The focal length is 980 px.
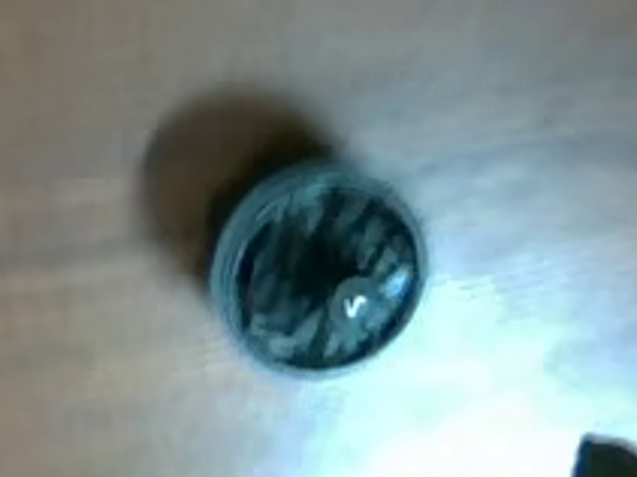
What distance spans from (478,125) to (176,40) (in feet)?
0.249

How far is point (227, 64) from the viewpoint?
0.212m

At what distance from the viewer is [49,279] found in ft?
0.702

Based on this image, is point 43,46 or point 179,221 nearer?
point 43,46

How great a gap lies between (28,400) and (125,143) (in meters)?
0.064

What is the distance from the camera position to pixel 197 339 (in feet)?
0.760

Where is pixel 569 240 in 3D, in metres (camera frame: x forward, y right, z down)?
(0.258, 0.060, 0.000)

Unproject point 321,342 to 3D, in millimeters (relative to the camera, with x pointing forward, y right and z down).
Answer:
(222, 0, 23)

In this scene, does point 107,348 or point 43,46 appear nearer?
point 43,46

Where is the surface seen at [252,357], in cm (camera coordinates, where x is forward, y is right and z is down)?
(21.7, -1.5, 2.6)

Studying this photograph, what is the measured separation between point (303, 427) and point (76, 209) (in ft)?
0.265

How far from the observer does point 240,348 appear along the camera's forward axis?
0.710 ft

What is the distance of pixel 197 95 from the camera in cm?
21.2

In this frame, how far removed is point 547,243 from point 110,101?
11.6 centimetres

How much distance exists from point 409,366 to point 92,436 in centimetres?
8.0

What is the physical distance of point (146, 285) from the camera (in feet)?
0.730

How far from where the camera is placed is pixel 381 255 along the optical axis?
22.1 cm

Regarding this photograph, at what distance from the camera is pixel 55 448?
22.8 centimetres

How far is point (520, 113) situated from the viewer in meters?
0.241

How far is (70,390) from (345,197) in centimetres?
7.7
